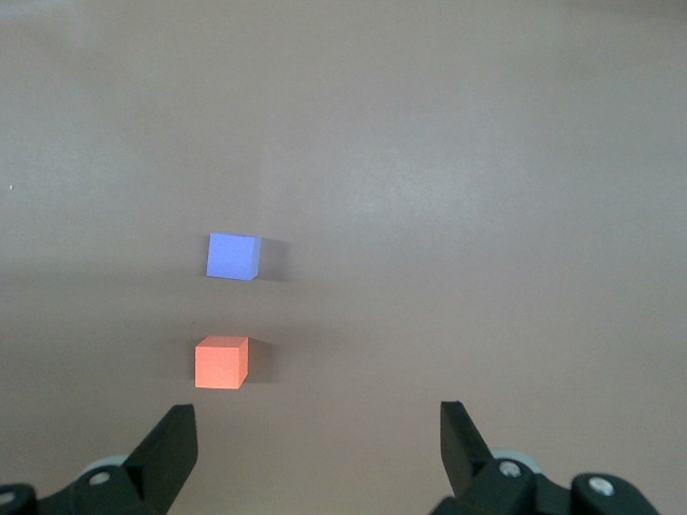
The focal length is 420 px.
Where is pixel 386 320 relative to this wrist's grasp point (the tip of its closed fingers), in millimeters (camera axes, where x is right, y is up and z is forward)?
(74, -34, 477)

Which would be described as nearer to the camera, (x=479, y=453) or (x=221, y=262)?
(x=479, y=453)

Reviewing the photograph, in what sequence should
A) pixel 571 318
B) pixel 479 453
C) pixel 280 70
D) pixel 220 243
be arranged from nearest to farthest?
pixel 479 453, pixel 220 243, pixel 280 70, pixel 571 318

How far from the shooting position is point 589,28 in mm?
601

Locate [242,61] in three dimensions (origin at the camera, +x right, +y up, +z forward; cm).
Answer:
(-15.1, 28.7, 60.0)

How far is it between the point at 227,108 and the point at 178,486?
57.0cm

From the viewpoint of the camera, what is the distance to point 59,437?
0.653 metres

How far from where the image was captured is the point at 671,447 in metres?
0.666

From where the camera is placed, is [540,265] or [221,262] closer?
[221,262]

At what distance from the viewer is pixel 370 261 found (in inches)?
24.87

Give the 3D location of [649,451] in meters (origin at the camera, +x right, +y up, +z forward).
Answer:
(0.491, -0.311, 0.666)

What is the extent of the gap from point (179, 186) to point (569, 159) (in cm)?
58.4

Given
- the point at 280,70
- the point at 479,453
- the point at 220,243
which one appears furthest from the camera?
the point at 280,70

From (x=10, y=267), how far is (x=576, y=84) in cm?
89.4

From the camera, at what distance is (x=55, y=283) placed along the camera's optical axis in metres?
0.629

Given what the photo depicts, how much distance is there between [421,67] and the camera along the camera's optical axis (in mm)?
603

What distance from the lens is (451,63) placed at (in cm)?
60.4

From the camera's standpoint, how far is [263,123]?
609mm

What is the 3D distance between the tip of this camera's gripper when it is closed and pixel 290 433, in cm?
54.6

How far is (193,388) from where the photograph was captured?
64.9cm

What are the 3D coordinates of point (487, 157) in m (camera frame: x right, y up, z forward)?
(0.211, 0.152, 0.618)

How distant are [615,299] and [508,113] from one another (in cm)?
33.4

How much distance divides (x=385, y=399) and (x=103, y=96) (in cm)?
62.4

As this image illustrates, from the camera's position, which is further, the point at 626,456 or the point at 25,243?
the point at 626,456

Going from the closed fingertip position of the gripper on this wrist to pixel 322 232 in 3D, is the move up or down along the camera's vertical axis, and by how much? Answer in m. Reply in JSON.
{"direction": "up", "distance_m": 0.100}

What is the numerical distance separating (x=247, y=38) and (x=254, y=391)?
530 millimetres

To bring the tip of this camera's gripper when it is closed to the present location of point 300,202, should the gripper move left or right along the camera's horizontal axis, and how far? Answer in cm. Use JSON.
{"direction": "left", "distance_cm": 5.8}
